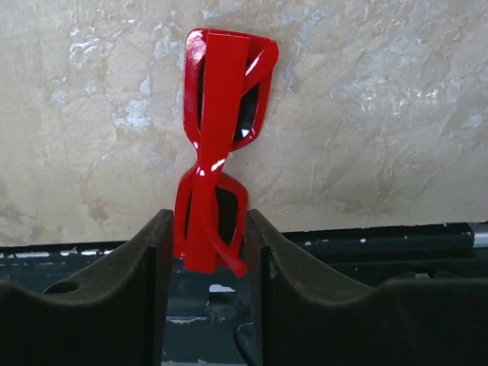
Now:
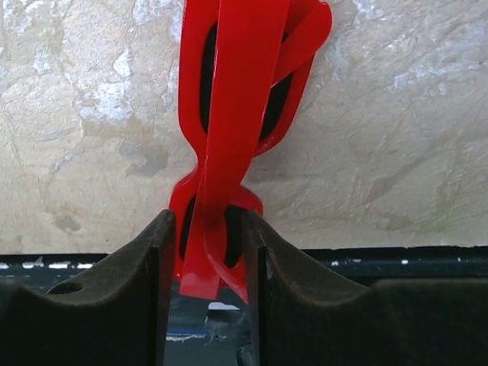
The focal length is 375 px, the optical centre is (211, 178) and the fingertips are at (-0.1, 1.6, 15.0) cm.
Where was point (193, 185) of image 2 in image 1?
[194, 175]
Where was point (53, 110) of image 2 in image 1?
[96, 121]
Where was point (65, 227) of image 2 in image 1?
[96, 217]
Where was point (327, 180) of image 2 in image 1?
[293, 170]
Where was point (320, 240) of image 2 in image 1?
[294, 223]
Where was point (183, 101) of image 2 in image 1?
[186, 111]
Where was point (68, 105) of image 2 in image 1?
[106, 117]
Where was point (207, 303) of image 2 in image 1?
[208, 286]
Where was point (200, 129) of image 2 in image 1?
[198, 132]
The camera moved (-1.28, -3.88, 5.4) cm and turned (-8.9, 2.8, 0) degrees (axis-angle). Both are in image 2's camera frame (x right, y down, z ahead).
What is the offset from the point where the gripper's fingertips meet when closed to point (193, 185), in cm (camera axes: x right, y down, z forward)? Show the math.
Same point in image 1: (194, 175)
Lens distortion: small
With the camera's turn undone = (194, 175) rotated by (8.9, -2.8, 0) degrees = (175, 116)
Disparity in y = 116 - 185 = -69 px
Pixels from centre = 116 - 178 = -62 px
Depth = (focal length * move down - pixels from centre * move ahead) / disparity = (375 * (-3.88) - (-62) * 5.4) / (-69) = (-1455 - (-334.8)) / (-69) = -1120.2 / (-69) = 16.2 cm
Right of the camera = (x - centre x) * depth / focal length = (193 - 211) * 16.2 / 375 = -0.8 cm
Down from the camera = (y - centre y) * depth / focal length = (185 - 178) * 16.2 / 375 = 0.3 cm
From the fingertips = (right, down, depth) - fingertips = (-0.8, 0.3, 16.2) - (-0.1, 1.6, 15.0) = (-0.7, -1.3, 1.2) cm
Between the fingers? no
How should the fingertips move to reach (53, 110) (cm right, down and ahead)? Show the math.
Same point in image 1: (96, 121)
Lens distortion: small
With the camera's turn undone = (96, 121) rotated by (8.9, -2.8, 0) degrees = (71, 58)
Disparity in y = 58 - 110 = -52 px
Pixels from centre = 58 - 178 = -120 px
Depth = (focal length * move down - pixels from centre * move ahead) / disparity = (375 * (-3.88) - (-120) * 5.4) / (-52) = (-1455 - (-648)) / (-52) = -807 / (-52) = 15.5 cm
Right of the camera = (x - centre x) * depth / focal length = (53 - 211) * 15.5 / 375 = -6.5 cm
Down from the camera = (y - centre y) * depth / focal length = (110 - 178) * 15.5 / 375 = -2.8 cm
From the fingertips = (right, down, depth) - fingertips = (-6.5, -2.8, 15.5) - (-0.1, 1.6, 15.0) = (-6.4, -4.4, 0.5) cm
Between the fingers? no
